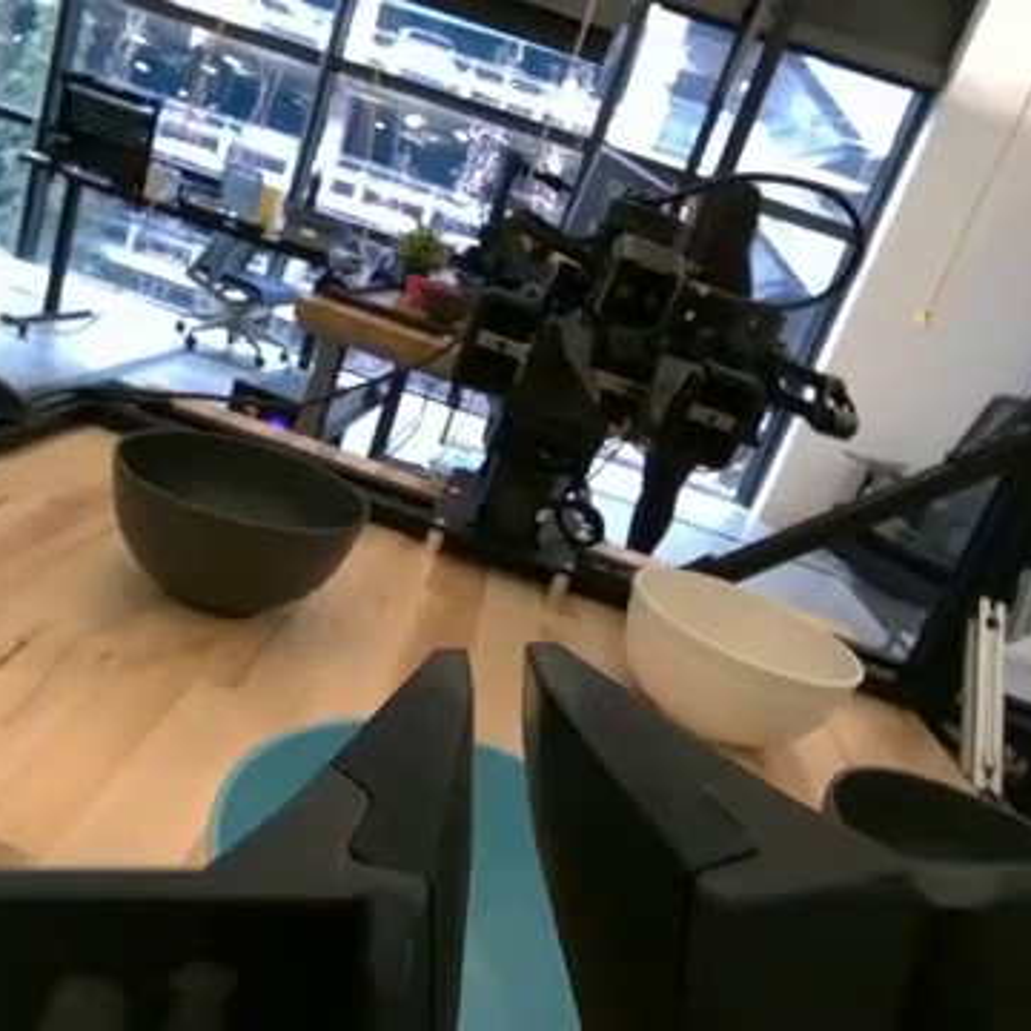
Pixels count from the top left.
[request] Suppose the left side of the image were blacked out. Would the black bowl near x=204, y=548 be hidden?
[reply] yes
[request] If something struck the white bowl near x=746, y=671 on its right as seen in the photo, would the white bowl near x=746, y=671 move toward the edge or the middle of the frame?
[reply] the middle
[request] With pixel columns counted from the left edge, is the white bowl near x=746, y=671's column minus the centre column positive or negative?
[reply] positive
